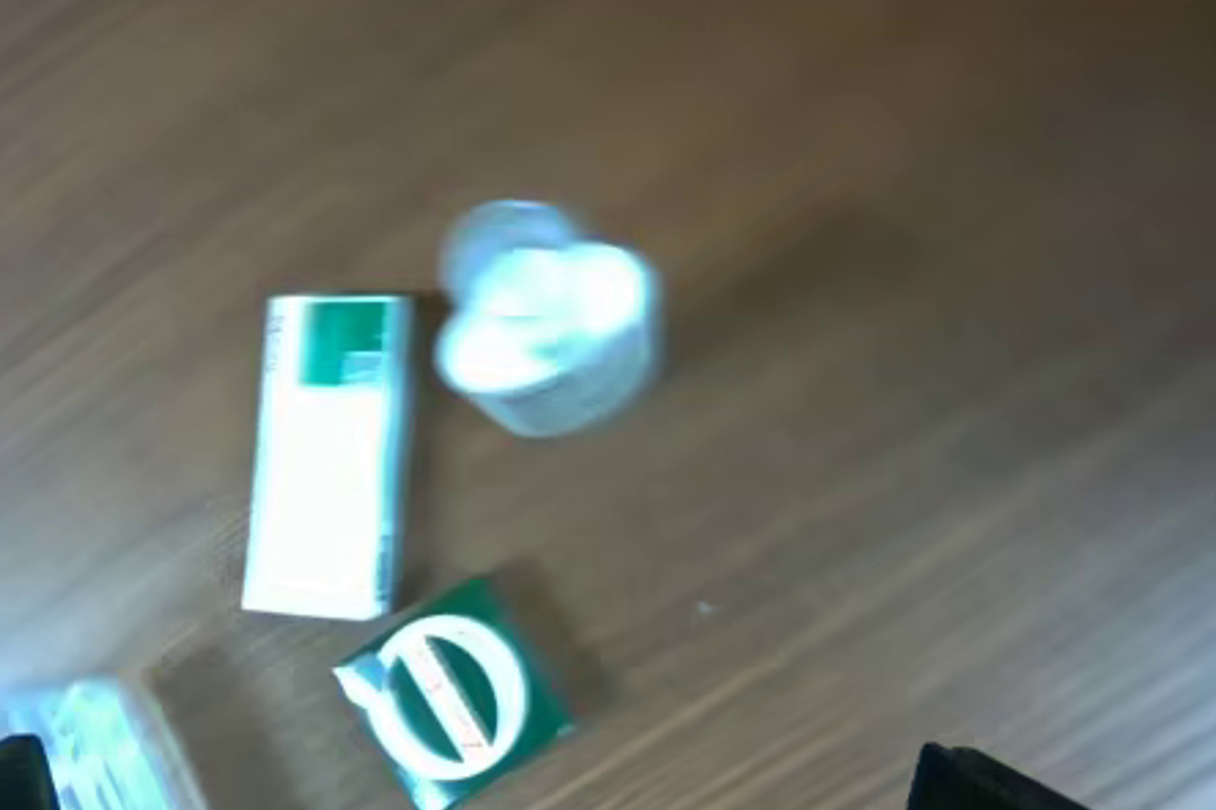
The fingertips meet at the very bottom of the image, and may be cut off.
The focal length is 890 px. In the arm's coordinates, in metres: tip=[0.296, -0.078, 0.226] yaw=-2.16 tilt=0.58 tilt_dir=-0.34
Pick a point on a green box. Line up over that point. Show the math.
Green box: pixel (454, 701)
Going straight down, the gripper lands at: (609, 637)
Offset right in the image ≈ -0.052 m
Offset up in the image ≈ -0.021 m
Image right, in the arm's axes = (cos(yaw), sin(yaw)) = (cos(-2.16), sin(-2.16)) = (-0.556, -0.831)
Image up, in the arm's axes = (-sin(yaw), cos(yaw)) = (0.831, -0.556)
Move = offset right * image right + offset up * image up = -0.052 * (-0.556, -0.831) + (-0.021) * (0.831, -0.556) = (0.011, 0.055) m
Goal = tip + move = (0.296, -0.078) + (0.011, 0.055) = (0.307, -0.023) m
Distance to move = sqrt(0.011^2 + 0.055^2) = 0.056 m
Lined up before the move (within 0.02 m)? 0.056 >= 0.02, so no
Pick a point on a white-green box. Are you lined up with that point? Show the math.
White-green box: pixel (333, 413)
Going straight down, the gripper lands at: (609, 637)
Offset right in the image ≈ -0.100 m
Offset up in the image ≈ 0.081 m
Image right, in the arm's axes = (cos(yaw), sin(yaw)) = (cos(-2.16), sin(-2.16)) = (-0.556, -0.831)
Image up, in the arm's axes = (-sin(yaw), cos(yaw)) = (0.831, -0.556)
Move = offset right * image right + offset up * image up = -0.100 * (-0.556, -0.831) + 0.081 * (0.831, -0.556) = (0.123, 0.038) m
Goal = tip + move = (0.296, -0.078) + (0.123, 0.038) = (0.419, -0.040) m
Distance to move = sqrt(0.123^2 + 0.038^2) = 0.129 m
Lined up (within 0.02 m)? 0.129 >= 0.02, so no
